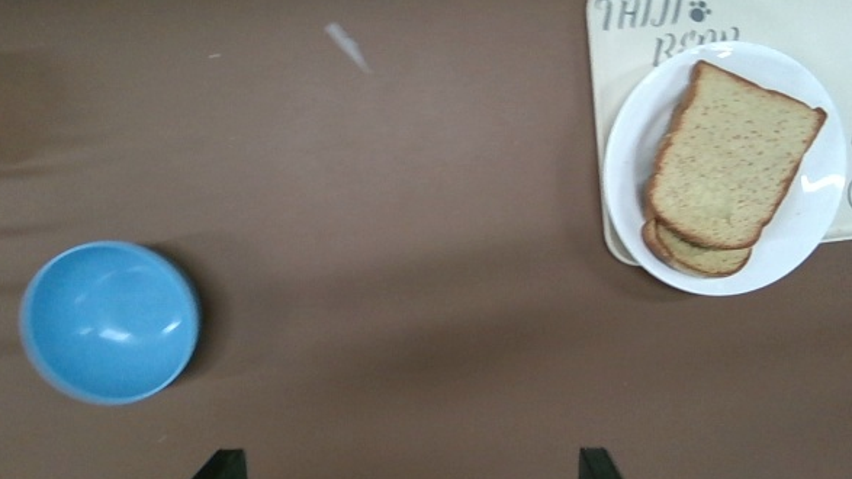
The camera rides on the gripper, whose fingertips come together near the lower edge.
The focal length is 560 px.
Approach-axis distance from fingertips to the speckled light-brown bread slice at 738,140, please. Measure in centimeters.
31.6
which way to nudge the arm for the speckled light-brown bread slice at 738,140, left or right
right
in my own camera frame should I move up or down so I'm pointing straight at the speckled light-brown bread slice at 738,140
up
